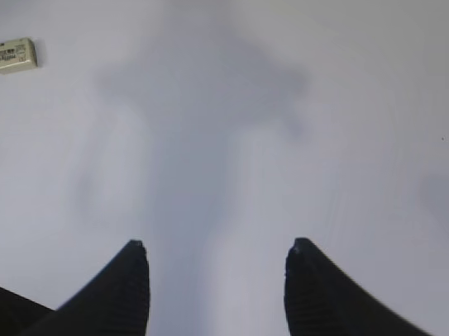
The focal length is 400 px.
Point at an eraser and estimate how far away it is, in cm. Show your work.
Location: (12, 55)
Endpoints: (11, 40), (16, 71)
Size in the image = sqrt((16 - 11)^2 + (71 - 40)^2) = 31 px
True size ≈ 2.4 cm
Distance from the camera = focal length * true size / size in the image = 400 * 2.4 / 31 = 31.0 cm
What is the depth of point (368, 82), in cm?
33.6
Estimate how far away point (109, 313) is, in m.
0.08
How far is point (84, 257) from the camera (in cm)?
33.5
